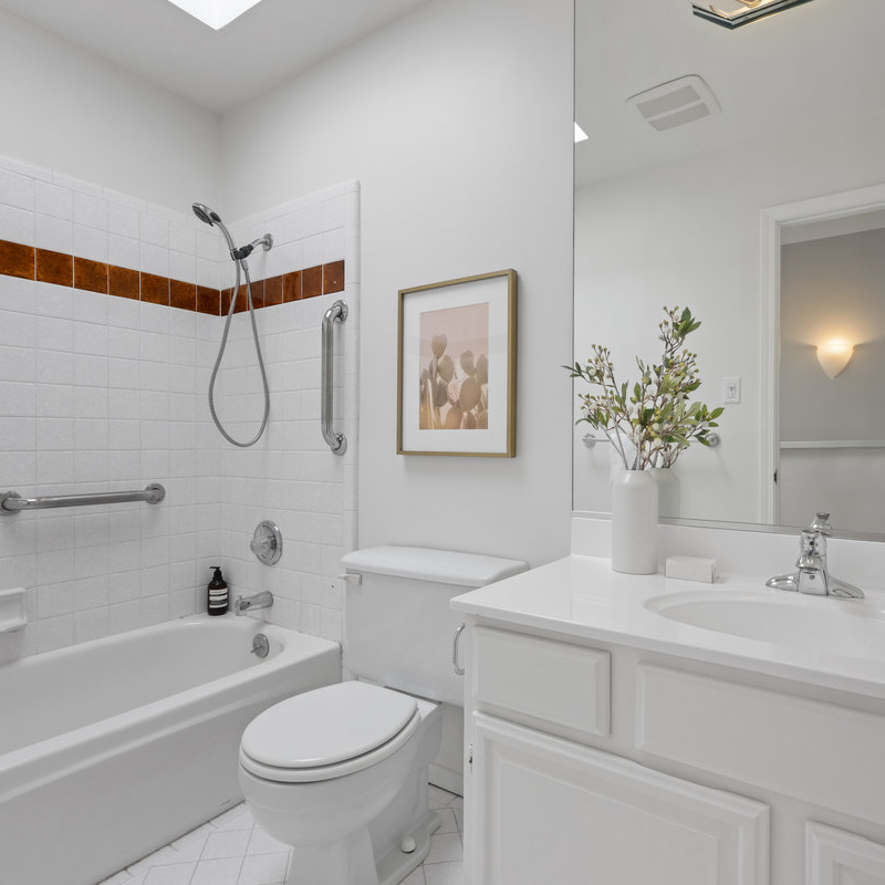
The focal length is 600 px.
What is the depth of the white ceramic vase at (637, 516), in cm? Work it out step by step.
Endpoints: (636, 470), (634, 575)
Real span ≈ 22.9 cm
Apparent span = √((636 - 634)² + (575 - 470)²) = 105 px
Distance from the camera = focal length × real span / apparent span = 600 × 22.9 / 105 = 130.9 cm
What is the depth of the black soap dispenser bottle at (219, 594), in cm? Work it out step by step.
Endpoints: (218, 566), (218, 616)
Real span ≈ 19.8 cm
Apparent span = 616 - 566 = 50 px
Distance from the camera = focal length × real span / apparent span = 600 × 19.8 / 50 = 237.6 cm
